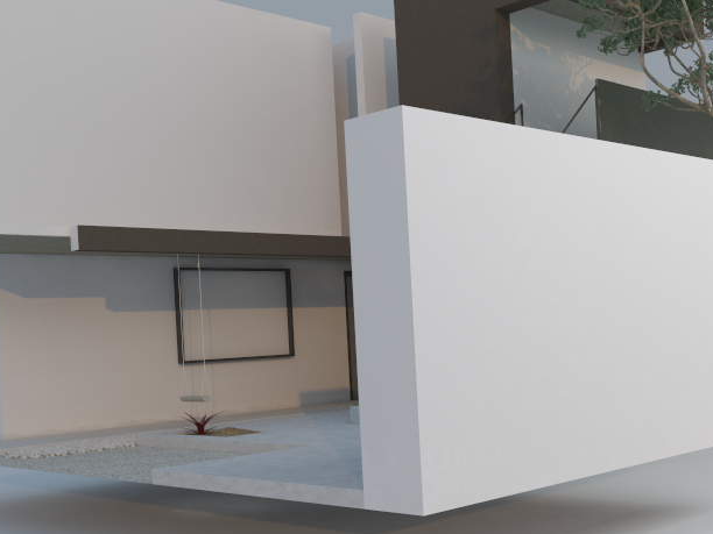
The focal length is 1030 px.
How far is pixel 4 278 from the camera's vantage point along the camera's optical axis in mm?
12193

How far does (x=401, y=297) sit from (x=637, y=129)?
8.34 m

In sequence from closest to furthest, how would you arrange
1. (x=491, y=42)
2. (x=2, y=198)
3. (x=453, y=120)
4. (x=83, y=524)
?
(x=453, y=120) → (x=83, y=524) → (x=2, y=198) → (x=491, y=42)

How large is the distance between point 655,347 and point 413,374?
2664 mm

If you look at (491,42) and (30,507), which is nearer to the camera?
(30,507)

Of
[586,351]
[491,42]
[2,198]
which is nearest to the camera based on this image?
[586,351]

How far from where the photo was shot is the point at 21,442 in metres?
11.5

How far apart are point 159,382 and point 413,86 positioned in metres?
5.29

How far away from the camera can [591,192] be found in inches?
285

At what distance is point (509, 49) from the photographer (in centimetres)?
1348

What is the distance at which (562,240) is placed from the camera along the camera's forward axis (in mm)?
6958

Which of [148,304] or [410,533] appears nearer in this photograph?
[410,533]

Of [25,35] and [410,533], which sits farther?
[25,35]

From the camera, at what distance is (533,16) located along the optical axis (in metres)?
13.9

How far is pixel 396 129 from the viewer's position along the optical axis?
599 centimetres

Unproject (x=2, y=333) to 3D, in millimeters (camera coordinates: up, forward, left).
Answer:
(-781, 12111, 4132)

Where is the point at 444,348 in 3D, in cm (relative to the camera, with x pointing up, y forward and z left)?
(-48, 604, -52)

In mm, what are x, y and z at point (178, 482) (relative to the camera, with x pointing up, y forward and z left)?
(-1597, 7566, 1317)

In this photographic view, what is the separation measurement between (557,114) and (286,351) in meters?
5.10

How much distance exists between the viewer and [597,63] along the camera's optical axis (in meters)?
14.9

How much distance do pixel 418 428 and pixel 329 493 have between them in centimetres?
91

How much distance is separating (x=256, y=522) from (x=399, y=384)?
4077 mm

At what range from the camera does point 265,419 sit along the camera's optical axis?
12.2 metres
